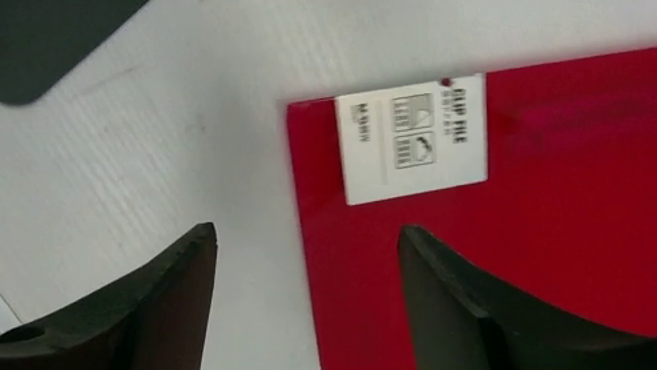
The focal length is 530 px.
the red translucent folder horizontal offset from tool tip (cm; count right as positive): 16
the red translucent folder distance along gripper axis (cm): 9
